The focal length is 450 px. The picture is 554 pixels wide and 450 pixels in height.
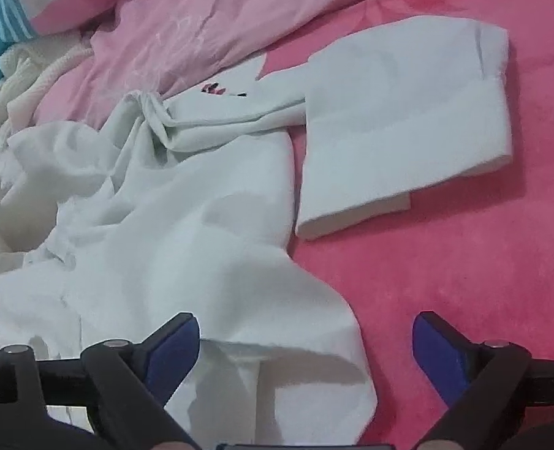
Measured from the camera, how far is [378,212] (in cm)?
19.8

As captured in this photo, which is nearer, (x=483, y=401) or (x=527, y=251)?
(x=483, y=401)

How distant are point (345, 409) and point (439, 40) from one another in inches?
8.13

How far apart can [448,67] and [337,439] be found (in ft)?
0.619

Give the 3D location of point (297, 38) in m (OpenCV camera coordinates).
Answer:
(0.017, -0.163, 0.378)

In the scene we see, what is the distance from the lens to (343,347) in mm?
144

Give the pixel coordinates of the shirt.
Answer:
[165, 258]

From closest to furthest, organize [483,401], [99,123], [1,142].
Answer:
[483,401]
[99,123]
[1,142]

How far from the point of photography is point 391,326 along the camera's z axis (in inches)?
6.32

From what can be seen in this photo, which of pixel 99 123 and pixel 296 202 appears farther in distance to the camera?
pixel 99 123

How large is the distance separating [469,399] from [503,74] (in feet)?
0.596

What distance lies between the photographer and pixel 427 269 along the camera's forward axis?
0.169m

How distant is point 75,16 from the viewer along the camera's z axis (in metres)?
0.620

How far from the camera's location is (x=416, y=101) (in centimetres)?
21.9

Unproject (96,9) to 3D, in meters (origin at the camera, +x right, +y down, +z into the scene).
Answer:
(-0.288, -0.333, 0.619)

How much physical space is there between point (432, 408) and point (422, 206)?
0.296 feet

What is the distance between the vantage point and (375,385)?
0.144 meters

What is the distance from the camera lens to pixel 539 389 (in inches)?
3.09
